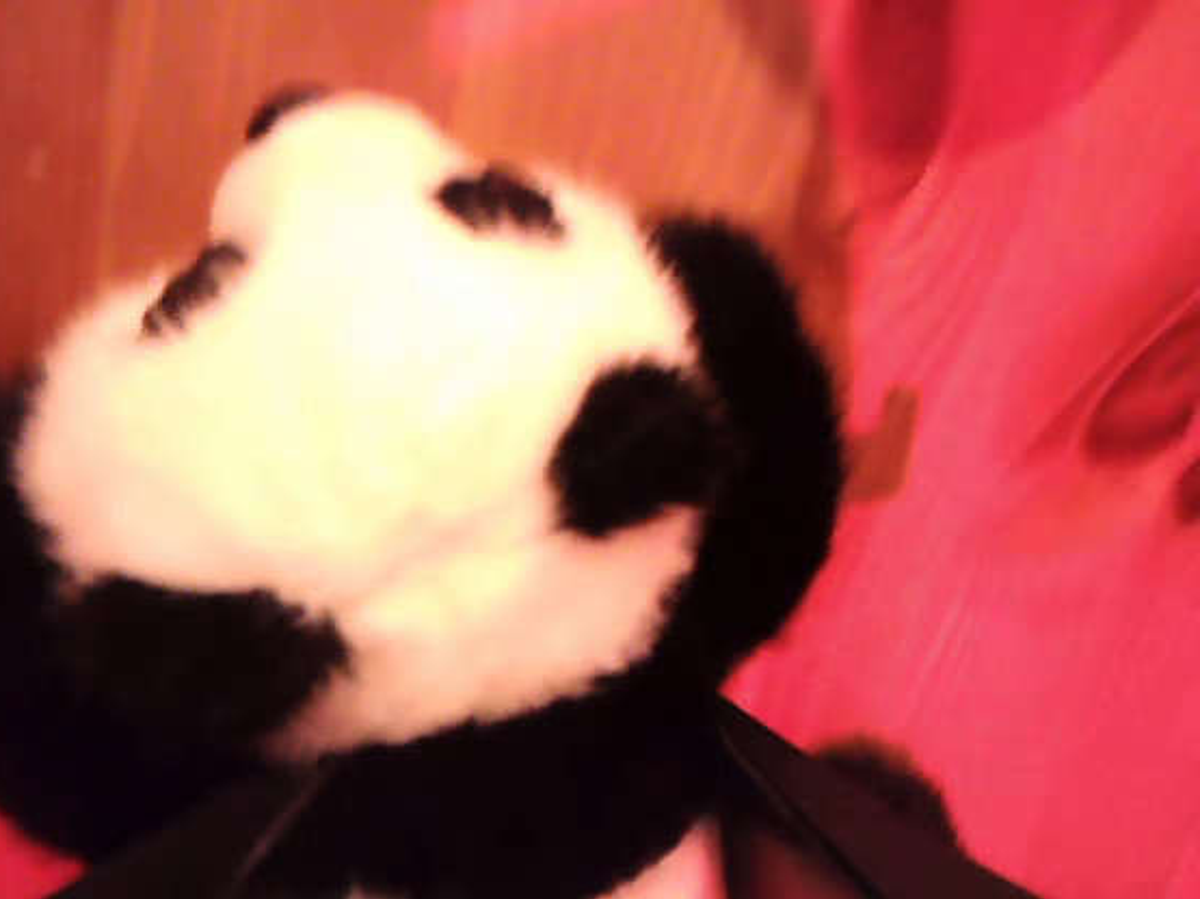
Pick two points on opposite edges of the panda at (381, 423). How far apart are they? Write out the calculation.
True size: about 9.0 cm
Endpoints: (308, 886), (430, 122)
Size in the image = sqrt((430 - 308)^2 + (886 - 122)^2) = 774 px
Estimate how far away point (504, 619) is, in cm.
9.9
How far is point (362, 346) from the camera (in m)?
0.094
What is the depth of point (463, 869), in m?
0.108
